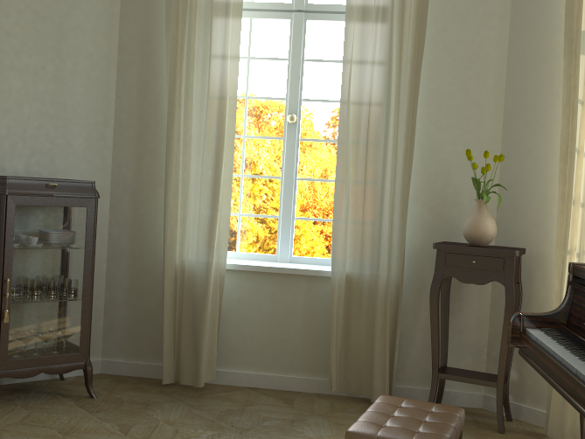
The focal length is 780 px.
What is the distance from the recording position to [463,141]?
5300 millimetres

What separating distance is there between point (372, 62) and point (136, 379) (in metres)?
2.73

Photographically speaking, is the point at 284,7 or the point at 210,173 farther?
the point at 284,7

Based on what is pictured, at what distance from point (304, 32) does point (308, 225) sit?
4.61 feet

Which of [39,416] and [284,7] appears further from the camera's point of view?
[284,7]

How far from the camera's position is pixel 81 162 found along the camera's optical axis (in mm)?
5330

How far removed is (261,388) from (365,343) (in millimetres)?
805

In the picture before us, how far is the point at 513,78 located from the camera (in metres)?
5.22

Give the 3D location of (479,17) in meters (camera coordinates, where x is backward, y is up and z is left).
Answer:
(-5.26, 1.36, -1.25)

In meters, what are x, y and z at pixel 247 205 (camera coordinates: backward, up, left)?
(-5.74, 0.10, 0.33)

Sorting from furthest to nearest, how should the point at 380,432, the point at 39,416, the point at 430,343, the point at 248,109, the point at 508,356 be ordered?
the point at 248,109
the point at 430,343
the point at 508,356
the point at 39,416
the point at 380,432

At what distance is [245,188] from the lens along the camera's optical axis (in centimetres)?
574

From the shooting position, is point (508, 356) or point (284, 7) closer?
point (508, 356)

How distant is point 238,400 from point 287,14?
2763mm

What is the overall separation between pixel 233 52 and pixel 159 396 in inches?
92.3

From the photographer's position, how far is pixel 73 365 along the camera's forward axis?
4.82m

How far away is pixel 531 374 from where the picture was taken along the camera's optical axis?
509 cm

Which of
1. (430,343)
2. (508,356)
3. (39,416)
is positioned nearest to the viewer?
(39,416)

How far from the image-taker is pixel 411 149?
5158 millimetres

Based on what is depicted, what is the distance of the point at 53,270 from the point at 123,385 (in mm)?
1054

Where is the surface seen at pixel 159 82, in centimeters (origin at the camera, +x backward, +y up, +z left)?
(-544, 97, 94)

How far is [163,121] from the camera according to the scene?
544 centimetres

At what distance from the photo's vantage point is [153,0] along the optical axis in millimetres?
5417
